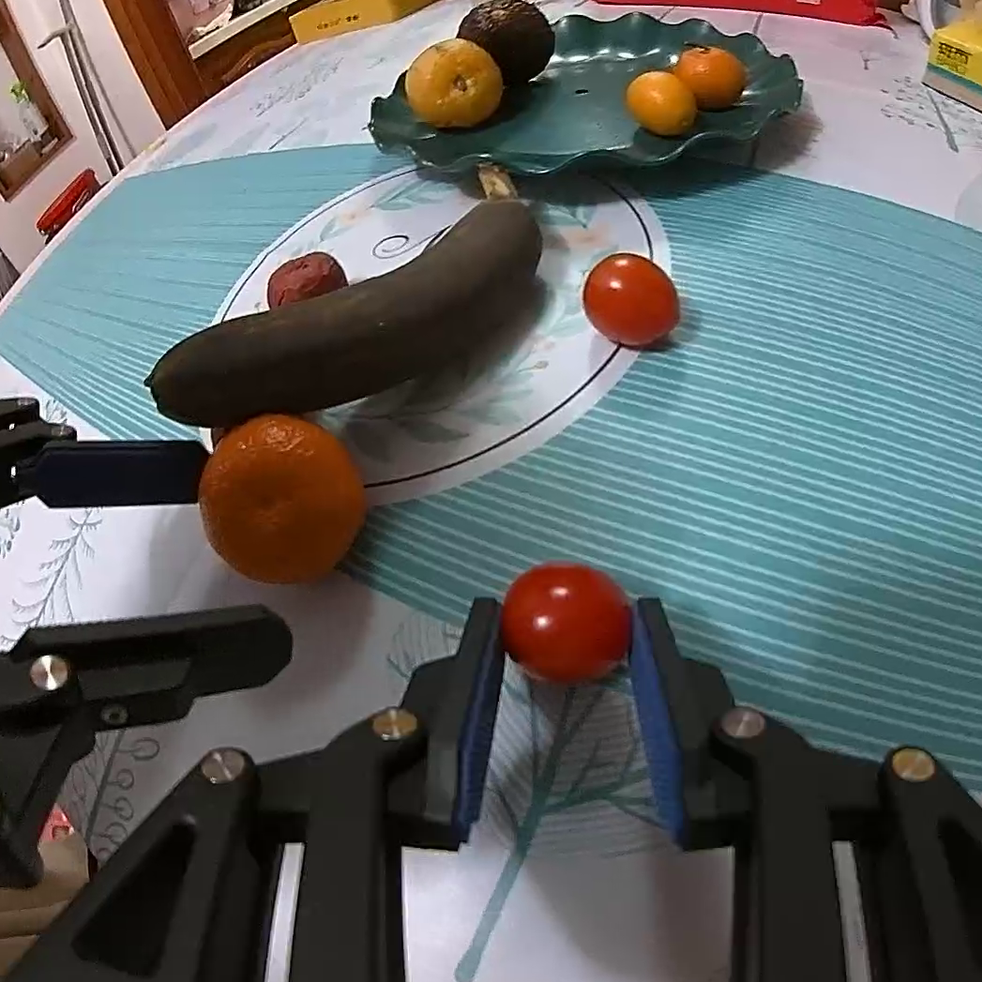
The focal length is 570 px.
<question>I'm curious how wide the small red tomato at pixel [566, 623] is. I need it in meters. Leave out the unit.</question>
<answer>0.027</answer>
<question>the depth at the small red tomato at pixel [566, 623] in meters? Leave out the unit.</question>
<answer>0.109</answer>
